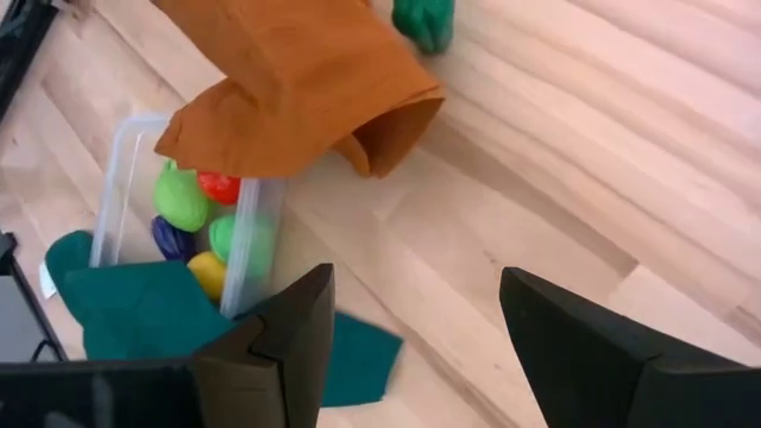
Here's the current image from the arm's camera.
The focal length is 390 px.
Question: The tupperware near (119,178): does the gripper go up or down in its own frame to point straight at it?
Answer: For pointing at the tupperware near (119,178), the required vertical shift in the gripper frame is down.

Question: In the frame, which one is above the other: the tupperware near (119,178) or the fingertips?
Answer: The tupperware near (119,178) appears above the fingertips in the frame.

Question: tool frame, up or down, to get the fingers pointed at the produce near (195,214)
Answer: In the tool frame, the vertical direction toward the produce near (195,214) is down.

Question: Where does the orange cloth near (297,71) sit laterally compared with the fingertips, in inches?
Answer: Roughly 1.7 inches to the left.

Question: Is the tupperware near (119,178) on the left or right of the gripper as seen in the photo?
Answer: Left.

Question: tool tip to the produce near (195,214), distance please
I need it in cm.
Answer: approx 30.1 centimeters

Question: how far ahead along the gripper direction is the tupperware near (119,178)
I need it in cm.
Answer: Looks like 25.1 centimeters.

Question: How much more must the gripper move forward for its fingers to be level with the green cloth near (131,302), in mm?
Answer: 171 millimeters in the pointing direction.

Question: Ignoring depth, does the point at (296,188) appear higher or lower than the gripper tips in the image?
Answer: The point at (296,188) is higher in the image.

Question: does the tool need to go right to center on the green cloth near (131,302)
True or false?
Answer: false

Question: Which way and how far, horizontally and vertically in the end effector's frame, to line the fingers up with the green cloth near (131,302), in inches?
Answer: The gripper should go 8.4 inches to the left and 4.6 inches down.

